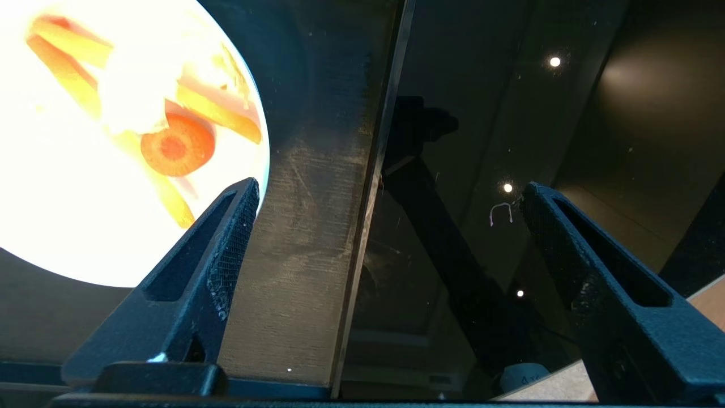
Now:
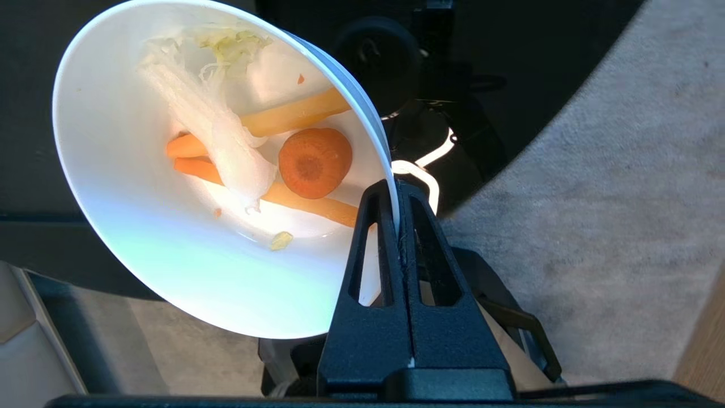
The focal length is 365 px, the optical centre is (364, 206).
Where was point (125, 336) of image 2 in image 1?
out of view
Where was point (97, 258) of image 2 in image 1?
out of view
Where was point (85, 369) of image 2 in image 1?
out of view
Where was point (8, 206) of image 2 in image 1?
out of view
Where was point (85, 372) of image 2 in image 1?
out of view
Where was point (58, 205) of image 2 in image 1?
out of view
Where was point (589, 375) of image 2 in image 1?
out of view
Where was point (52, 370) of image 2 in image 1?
out of view
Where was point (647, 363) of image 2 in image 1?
out of view
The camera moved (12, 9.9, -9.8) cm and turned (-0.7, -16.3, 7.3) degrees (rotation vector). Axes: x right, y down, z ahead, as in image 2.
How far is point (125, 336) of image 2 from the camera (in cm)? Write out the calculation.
Match in image 1: out of view, so can't triangulate
Estimated depth ≈ 118.0 cm
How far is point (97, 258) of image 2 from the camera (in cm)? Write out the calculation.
Match in image 1: out of view, so can't triangulate
Estimated depth ≈ 40.5 cm
